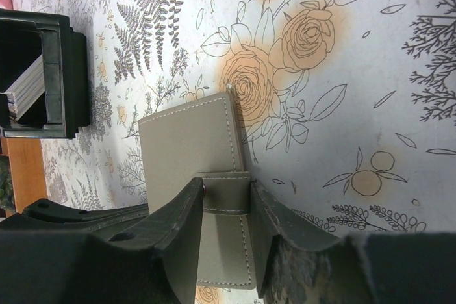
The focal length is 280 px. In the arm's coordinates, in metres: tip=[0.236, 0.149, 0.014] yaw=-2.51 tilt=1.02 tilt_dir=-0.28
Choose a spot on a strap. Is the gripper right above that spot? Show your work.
Strap: pixel (227, 199)
Spot straight below the gripper: (227, 185)
Error right in the picture ≈ 0.003 m
Error up in the picture ≈ -0.006 m
Picture right, in the arm's axes = (cos(yaw), sin(yaw)) = (cos(-2.51), sin(-2.51)) = (-0.807, -0.590)
Picture up, in the arm's axes = (-sin(yaw), cos(yaw)) = (0.590, -0.807)
Move = error right · picture right + error up · picture up = 0.003 · (-0.807, -0.590) + (-0.006) · (0.590, -0.807) = (-0.006, 0.003) m
New position = tip + move = (0.236, 0.149) + (-0.006, 0.003) = (0.230, 0.152) m
Distance to move = √((-0.006)² + 0.003²) = 0.007 m
Lined up (within 0.02 m)? 0.007 < 0.02, so yes
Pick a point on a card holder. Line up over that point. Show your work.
Card holder: pixel (188, 141)
Spot straight below the gripper: (227, 185)
Error right in the picture ≈ -0.033 m
Error up in the picture ≈ 0.021 m
Picture right, in the arm's axes = (cos(yaw), sin(yaw)) = (cos(-2.51), sin(-2.51)) = (-0.807, -0.590)
Picture up, in the arm's axes = (-sin(yaw), cos(yaw)) = (0.590, -0.807)
Move = error right · picture right + error up · picture up = -0.033 · (-0.807, -0.590) + 0.021 · (0.590, -0.807) = (0.039, 0.003) m
New position = tip + move = (0.236, 0.149) + (0.039, 0.003) = (0.275, 0.152) m
Distance to move = √(0.039² + 0.003²) = 0.039 m
Lined up already (within 0.02 m)? 0.039 ≥ 0.02, so no
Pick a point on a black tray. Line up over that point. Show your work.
Black tray: pixel (71, 70)
Spot straight below the gripper: (227, 185)
Error right in the picture ≈ -0.216 m
Error up in the picture ≈ 0.082 m
Picture right, in the arm's axes = (cos(yaw), sin(yaw)) = (cos(-2.51), sin(-2.51)) = (-0.807, -0.590)
Picture up, in the arm's axes = (-sin(yaw), cos(yaw)) = (0.590, -0.807)
Move = error right · picture right + error up · picture up = -0.216 · (-0.807, -0.590) + 0.082 · (0.590, -0.807) = (0.223, 0.061) m
New position = tip + move = (0.236, 0.149) + (0.223, 0.061) = (0.459, 0.210) m
Distance to move = √(0.223² + 0.061²) = 0.231 m
Lined up already (within 0.02 m)? 0.231 ≥ 0.02, so no
